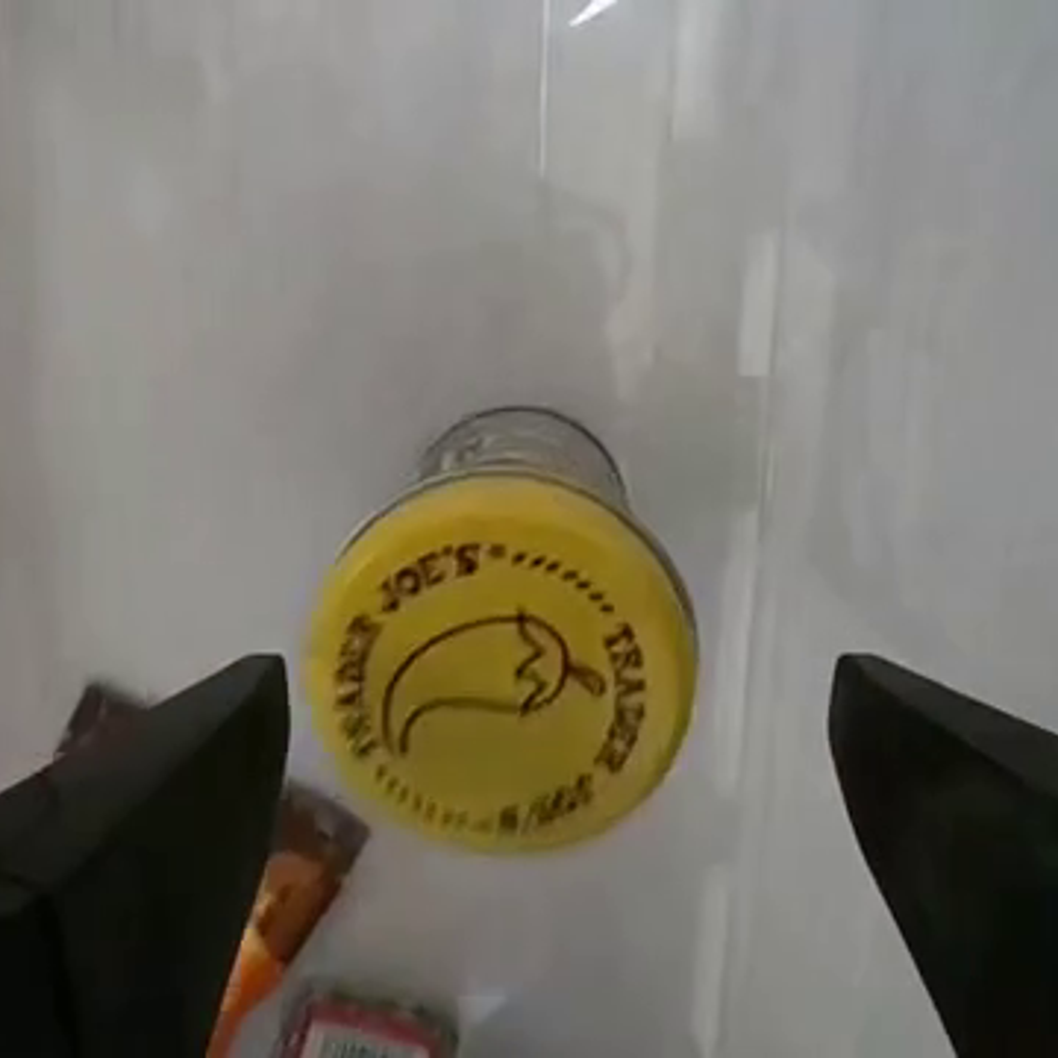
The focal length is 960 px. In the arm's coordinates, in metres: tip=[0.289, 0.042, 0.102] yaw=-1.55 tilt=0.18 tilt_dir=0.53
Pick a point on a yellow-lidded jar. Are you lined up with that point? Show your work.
Yellow-lidded jar: at (504, 662)
Where the gripper would land: (570, 690)
Offset right in the image: about -0.008 m
Offset up in the image: about 0.004 m
Image right, in the arm's axes = (cos(yaw), sin(yaw)) = (cos(-1.55), sin(-1.55)) = (0.021, -1.000)
Image up, in the arm's axes = (-sin(yaw), cos(yaw)) = (1.000, 0.021)
Move = offset right * image right + offset up * image up = -0.008 * (0.021, -1.000) + 0.004 * (1.000, 0.021) = (0.004, 0.008) m
Goal = tip + move = (0.289, 0.042) + (0.004, 0.008) = (0.293, 0.050) m
Distance to move = sqrt(0.004^2 + 0.008^2) = 0.009 m
Lined up (within 0.02 m)? 0.009 < 0.02, so yes
